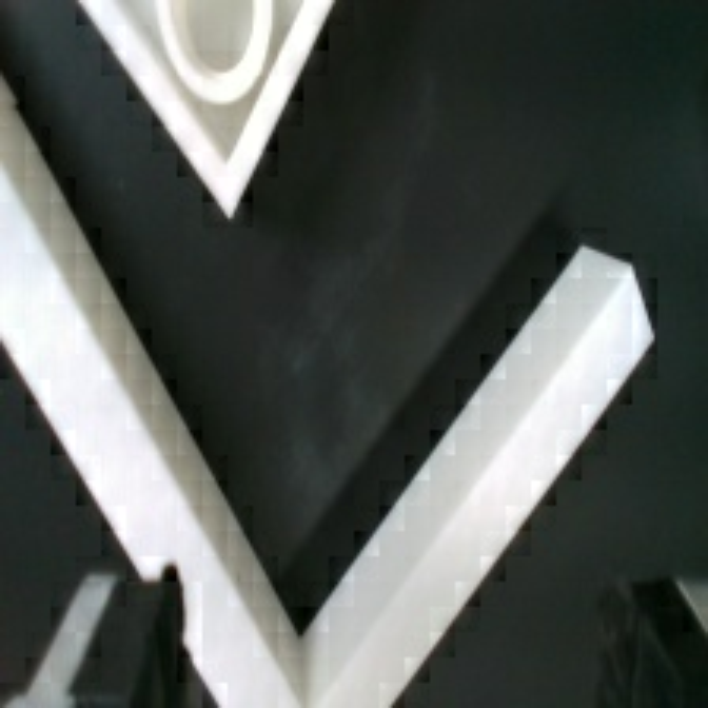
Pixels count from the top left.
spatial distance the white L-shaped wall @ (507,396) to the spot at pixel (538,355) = 0.6 in
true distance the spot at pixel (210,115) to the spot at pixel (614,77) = 6.3 in
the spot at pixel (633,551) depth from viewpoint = 9.5 in
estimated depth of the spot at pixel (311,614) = 8.3 in
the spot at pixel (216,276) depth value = 7.2 in
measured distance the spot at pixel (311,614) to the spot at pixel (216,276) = 3.5 in
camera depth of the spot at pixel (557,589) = 9.2 in
